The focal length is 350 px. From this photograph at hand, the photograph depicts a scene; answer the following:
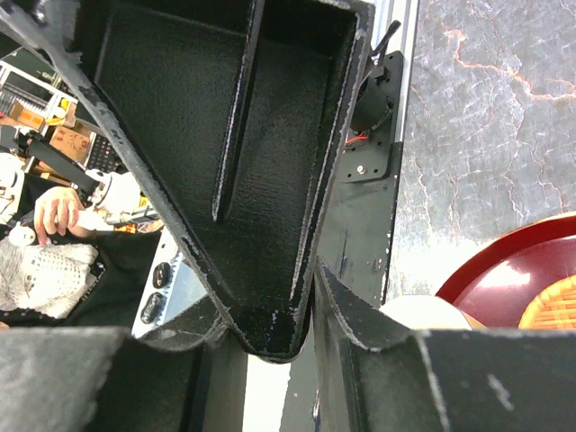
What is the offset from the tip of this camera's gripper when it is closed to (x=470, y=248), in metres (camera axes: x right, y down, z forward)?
(0.183, 0.011, 0.195)

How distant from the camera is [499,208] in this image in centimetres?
33.8

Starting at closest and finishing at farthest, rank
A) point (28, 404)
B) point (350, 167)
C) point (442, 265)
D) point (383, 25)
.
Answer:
point (28, 404) → point (442, 265) → point (350, 167) → point (383, 25)

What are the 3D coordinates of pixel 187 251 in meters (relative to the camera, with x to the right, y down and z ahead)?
(-0.022, 0.008, 0.077)

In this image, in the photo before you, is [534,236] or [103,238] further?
[103,238]

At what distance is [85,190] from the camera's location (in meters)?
0.914

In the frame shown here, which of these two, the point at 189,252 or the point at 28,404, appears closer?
the point at 28,404

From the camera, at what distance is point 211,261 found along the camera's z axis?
79mm

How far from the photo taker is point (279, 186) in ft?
0.267

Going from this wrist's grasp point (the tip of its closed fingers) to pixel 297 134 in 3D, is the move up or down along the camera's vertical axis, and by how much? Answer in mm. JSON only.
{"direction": "up", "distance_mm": 40}

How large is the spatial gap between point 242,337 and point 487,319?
0.308 meters

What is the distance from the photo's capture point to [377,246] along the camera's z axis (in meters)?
0.416

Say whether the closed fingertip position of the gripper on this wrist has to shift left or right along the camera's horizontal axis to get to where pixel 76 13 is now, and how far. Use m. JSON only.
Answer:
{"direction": "left", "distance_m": 0.039}

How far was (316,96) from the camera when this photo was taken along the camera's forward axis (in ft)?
0.272

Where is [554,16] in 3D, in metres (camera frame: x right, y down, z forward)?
(0.282, -0.210, 0.367)

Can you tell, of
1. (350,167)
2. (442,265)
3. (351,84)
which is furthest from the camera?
(350,167)

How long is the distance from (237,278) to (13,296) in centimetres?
105.7

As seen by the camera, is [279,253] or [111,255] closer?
[279,253]

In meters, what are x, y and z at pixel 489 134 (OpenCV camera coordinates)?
(0.216, -0.087, 0.370)

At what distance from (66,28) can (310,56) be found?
0.051 metres

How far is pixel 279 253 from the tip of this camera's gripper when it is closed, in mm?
69

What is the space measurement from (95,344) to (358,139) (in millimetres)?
478

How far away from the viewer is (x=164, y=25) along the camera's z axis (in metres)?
0.077

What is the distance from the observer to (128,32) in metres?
0.076

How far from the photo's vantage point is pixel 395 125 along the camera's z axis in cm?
46.0

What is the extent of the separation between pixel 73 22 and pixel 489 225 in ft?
1.195

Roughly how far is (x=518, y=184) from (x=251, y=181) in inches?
13.51
